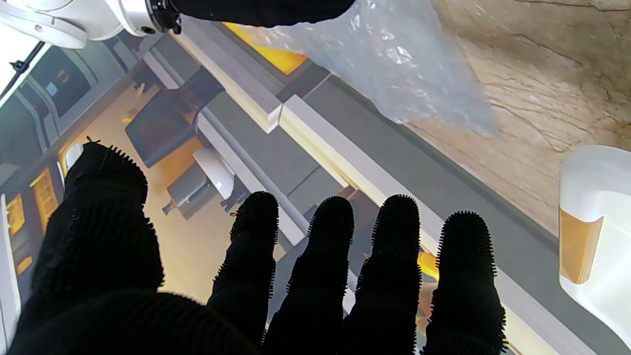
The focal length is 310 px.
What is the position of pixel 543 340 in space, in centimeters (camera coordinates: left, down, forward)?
(-29.4, 21.1, 41.6)

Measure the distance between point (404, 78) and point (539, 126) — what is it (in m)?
0.16

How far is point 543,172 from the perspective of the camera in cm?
34.4

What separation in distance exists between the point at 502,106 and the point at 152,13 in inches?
13.44

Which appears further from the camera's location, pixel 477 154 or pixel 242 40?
pixel 242 40

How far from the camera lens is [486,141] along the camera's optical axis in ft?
1.26

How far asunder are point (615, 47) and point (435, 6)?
0.12 meters

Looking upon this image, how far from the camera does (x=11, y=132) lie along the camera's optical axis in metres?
0.92

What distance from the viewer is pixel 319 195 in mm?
556

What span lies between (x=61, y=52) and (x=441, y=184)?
123.2 cm

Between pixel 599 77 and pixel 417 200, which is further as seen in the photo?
pixel 417 200

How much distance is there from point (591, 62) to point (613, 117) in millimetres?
48

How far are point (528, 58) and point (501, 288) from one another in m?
0.34

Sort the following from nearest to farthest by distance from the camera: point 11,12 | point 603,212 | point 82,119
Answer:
point 603,212 → point 11,12 → point 82,119

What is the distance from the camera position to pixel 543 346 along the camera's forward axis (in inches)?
16.33

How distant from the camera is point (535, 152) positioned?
32.4 cm

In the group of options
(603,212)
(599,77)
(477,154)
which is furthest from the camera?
(477,154)

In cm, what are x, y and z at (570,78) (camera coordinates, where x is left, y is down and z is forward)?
(-17.0, -6.6, 21.7)

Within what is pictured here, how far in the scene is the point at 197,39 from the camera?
0.80m

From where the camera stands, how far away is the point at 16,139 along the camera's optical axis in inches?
35.47

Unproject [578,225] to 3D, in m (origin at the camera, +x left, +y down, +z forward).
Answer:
(-0.124, 0.023, 0.154)

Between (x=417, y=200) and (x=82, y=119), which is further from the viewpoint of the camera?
(x=82, y=119)

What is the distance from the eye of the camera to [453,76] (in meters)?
0.32
